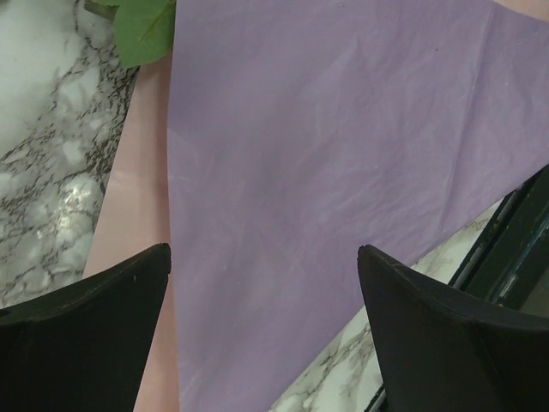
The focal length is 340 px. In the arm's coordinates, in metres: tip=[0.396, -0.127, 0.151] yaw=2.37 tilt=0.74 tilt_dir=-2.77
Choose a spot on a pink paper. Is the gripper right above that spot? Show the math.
Pink paper: at (134, 222)
Where the gripper would land: (213, 202)
Error right in the image ≈ -0.059 m
Error up in the image ≈ -0.011 m
Image right, in the arm's axes = (cos(yaw), sin(yaw)) = (cos(2.37), sin(2.37)) = (-0.717, 0.697)
Image up, in the arm's axes = (-sin(yaw), cos(yaw)) = (-0.697, -0.717)
Move = error right * image right + error up * image up = -0.059 * (-0.717, 0.697) + (-0.011) * (-0.697, -0.717) = (0.050, -0.033) m
Goal = tip + move = (0.396, -0.127) + (0.050, -0.033) = (0.446, -0.160) m
Length of the move = sqrt(0.050^2 + (-0.033)^2) = 0.060 m
Lined up (within 0.02 m)? 0.060 >= 0.02, so no
